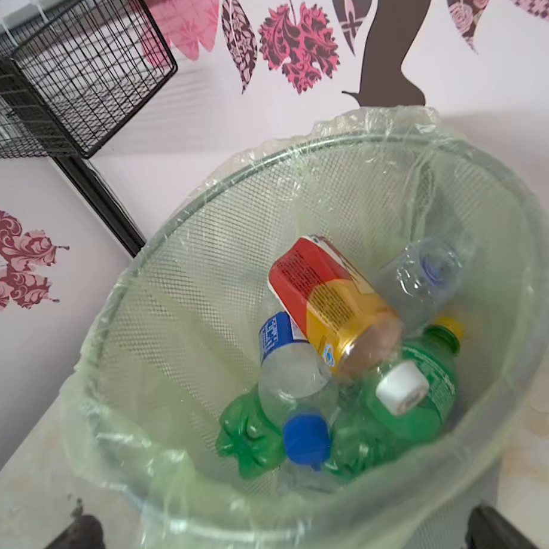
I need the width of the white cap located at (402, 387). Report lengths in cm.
3.0 cm

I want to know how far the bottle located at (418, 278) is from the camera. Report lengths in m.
Approximately 0.278 m.

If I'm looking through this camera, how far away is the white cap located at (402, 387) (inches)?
9.7 in.

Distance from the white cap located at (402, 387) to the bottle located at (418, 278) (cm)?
Just about 7.4 cm.

